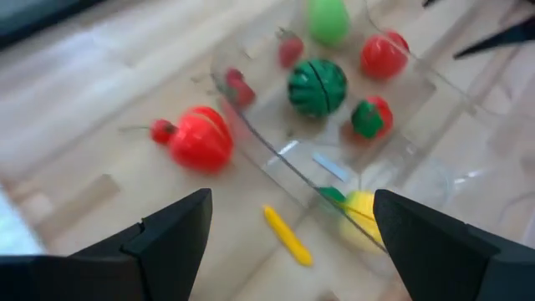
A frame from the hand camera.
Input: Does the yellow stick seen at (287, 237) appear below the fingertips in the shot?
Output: yes
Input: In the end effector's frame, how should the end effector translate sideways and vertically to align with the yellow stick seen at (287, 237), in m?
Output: right: 0.007 meters, down: 0.107 meters
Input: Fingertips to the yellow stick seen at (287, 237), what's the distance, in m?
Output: 0.160 meters
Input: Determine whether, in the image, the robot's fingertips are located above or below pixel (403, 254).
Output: above
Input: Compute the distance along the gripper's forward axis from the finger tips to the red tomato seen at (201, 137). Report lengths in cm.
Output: 13.2 centimeters
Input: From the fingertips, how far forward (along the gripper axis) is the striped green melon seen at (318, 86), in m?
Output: 0.176 meters
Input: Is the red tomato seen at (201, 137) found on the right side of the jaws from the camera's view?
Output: no
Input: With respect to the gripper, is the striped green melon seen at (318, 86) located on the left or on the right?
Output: right
